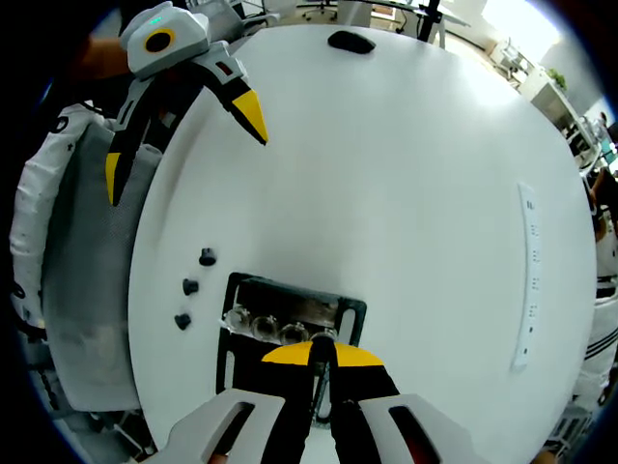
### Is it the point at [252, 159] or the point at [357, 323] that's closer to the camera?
The point at [357, 323].

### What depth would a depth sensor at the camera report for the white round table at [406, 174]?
8 in.

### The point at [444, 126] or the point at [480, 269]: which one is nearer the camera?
The point at [480, 269].

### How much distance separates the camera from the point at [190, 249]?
8 in.

